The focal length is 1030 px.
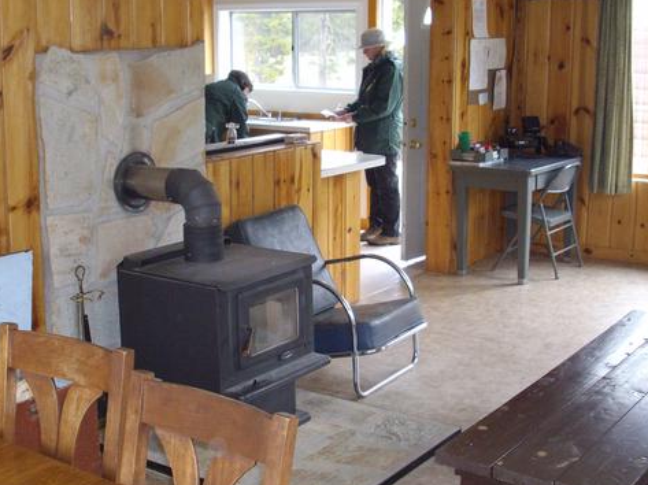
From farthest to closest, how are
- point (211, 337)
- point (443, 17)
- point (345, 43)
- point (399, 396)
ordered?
point (345, 43) → point (443, 17) → point (399, 396) → point (211, 337)

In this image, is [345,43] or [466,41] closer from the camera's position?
[466,41]

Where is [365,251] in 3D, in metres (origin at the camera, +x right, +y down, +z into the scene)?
(0.28, 0.06, 7.10)

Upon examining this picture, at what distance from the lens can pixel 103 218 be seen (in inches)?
154

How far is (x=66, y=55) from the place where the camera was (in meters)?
3.67

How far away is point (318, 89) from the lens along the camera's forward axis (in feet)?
30.3

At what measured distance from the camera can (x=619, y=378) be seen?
138 inches

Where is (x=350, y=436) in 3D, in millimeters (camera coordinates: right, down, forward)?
(99, 746, 3990)

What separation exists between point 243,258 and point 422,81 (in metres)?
2.94

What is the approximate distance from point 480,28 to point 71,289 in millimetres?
3612

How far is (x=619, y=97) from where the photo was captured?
658cm

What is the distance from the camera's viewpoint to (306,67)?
30.6 feet

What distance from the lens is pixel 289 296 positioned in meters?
3.83

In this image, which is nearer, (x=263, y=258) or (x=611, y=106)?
(x=263, y=258)

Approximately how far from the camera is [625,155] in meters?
6.63

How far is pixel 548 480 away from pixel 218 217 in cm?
156

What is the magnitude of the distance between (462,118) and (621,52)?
1.09 m

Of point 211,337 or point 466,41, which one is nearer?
point 211,337

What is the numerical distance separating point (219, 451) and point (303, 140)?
132 inches

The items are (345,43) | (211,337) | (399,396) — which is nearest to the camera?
(211,337)

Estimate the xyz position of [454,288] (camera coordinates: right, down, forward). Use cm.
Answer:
(77, 27, 620)

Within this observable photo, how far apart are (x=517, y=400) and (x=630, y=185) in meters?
3.75

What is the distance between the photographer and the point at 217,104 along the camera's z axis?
693 centimetres
